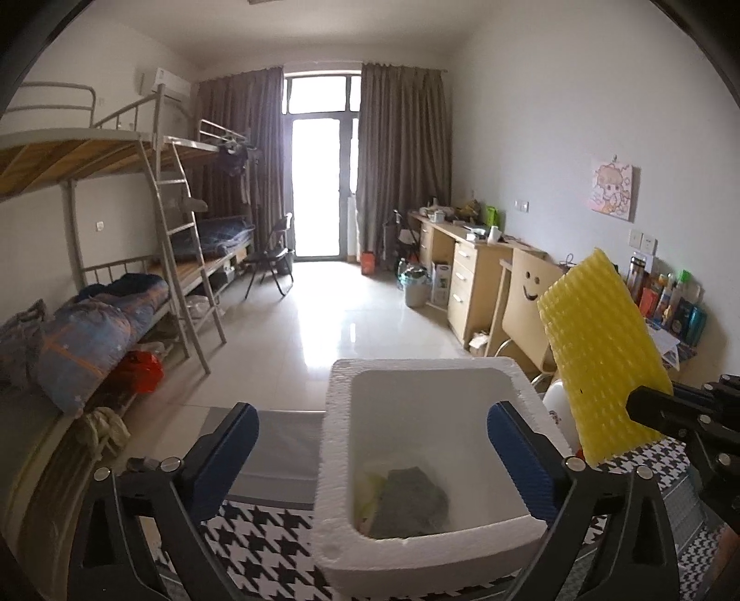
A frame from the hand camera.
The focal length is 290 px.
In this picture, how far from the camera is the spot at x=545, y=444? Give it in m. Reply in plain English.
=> Looking through the camera, the spot at x=545, y=444 is about 0.076 m away.
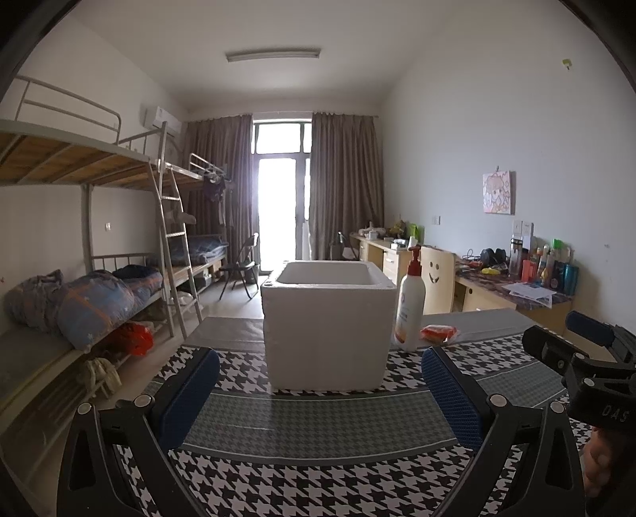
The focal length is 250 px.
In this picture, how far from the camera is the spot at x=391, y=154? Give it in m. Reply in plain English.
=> Looking through the camera, the spot at x=391, y=154 is about 3.249 m away.
